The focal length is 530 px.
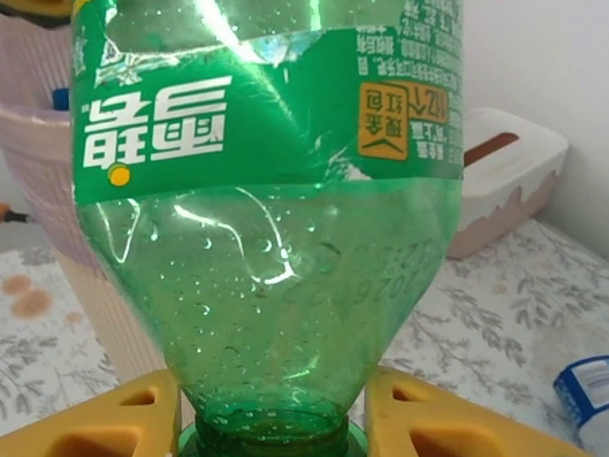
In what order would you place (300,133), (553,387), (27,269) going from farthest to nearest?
(27,269), (553,387), (300,133)

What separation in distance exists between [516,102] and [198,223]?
688 millimetres

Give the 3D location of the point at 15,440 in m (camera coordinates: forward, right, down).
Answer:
(0.067, -0.037, 0.027)

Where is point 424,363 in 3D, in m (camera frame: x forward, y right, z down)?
(0.486, 0.106, 0.120)

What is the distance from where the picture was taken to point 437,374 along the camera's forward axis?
0.477 m

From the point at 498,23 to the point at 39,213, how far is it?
0.600 meters

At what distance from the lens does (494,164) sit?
1.914ft

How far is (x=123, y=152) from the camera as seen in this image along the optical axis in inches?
2.65

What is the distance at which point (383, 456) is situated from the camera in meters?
0.066

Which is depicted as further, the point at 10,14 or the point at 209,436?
the point at 10,14

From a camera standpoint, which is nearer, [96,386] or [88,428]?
[88,428]

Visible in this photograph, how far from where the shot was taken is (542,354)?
1.621ft

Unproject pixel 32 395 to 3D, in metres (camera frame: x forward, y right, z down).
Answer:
(0.454, -0.238, 0.147)

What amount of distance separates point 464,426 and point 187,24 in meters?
0.064

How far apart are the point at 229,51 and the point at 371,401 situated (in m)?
0.054

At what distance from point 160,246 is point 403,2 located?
4.5cm

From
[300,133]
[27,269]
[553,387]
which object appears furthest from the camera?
[27,269]

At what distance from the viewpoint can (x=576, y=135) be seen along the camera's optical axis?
617 mm

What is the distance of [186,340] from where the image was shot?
72mm

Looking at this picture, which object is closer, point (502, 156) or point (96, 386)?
point (96, 386)

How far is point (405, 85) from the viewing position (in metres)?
0.070

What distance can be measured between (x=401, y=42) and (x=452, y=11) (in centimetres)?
1.5

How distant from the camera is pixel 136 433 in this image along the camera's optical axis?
70 mm
